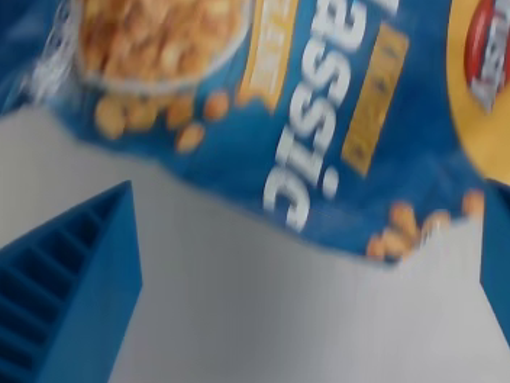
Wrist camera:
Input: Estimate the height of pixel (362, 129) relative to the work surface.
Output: Approx. 2.1 cm.
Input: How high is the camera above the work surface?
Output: Approx. 33.1 cm.
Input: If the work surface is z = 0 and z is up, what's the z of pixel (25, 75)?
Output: Approx. 3.8 cm.
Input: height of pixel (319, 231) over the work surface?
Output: Approx. 2.3 cm.
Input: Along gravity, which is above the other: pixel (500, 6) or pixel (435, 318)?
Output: Pixel (500, 6).
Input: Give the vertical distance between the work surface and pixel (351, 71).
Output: Approx. 1.7 cm.
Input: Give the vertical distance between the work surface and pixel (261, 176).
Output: Approx. 1.6 cm.
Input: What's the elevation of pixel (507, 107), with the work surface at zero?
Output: Approx. 3.3 cm.
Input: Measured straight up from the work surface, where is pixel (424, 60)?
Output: Approx. 2.3 cm.
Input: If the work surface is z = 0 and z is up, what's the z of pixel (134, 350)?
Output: Approx. 0.0 cm.
